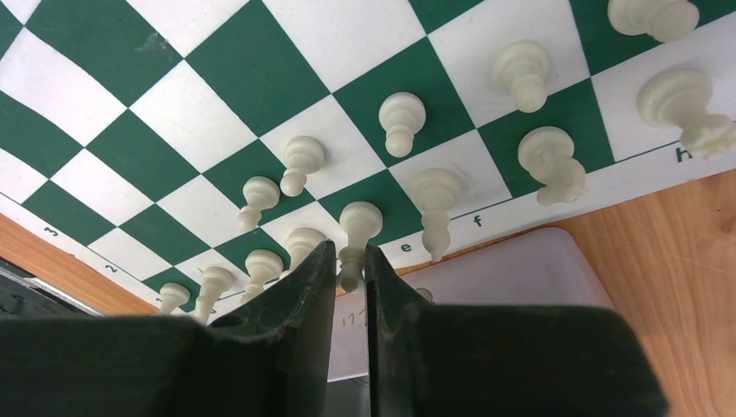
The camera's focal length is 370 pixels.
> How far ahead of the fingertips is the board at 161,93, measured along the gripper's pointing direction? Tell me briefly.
To be level with the board at 161,93, the gripper must still advance 0.039 meters.
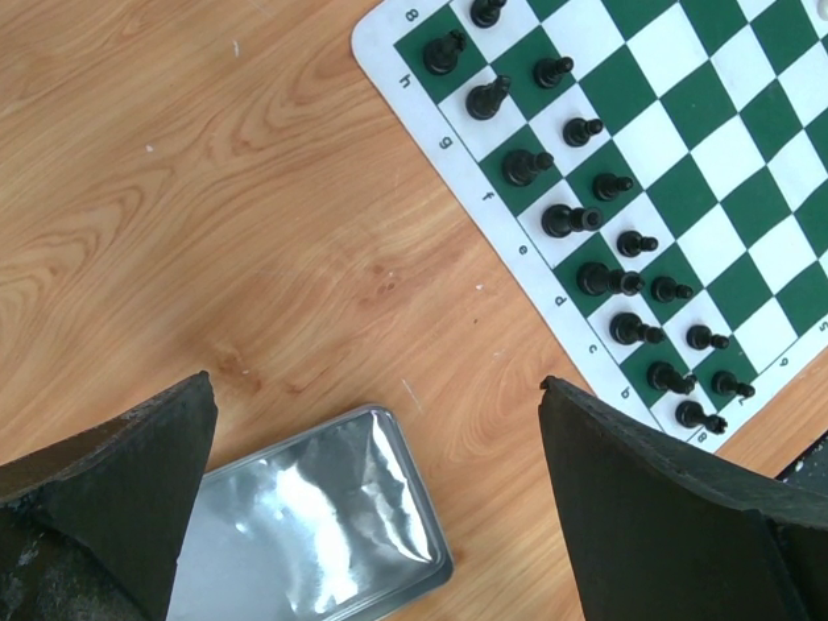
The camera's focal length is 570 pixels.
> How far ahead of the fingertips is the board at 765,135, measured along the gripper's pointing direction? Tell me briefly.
To be level with the board at 765,135, the gripper must still advance 0.225 meters.
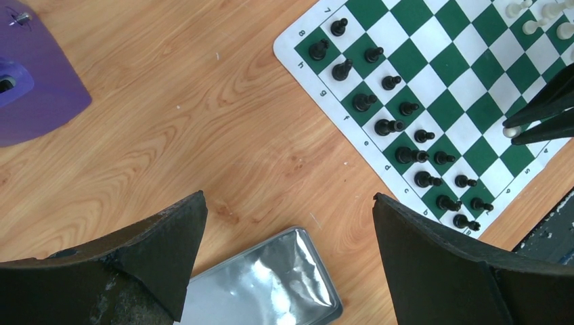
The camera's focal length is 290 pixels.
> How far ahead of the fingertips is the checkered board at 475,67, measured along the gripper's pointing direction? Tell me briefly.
To be level with the checkered board at 475,67, the gripper must still advance 0.228 meters.
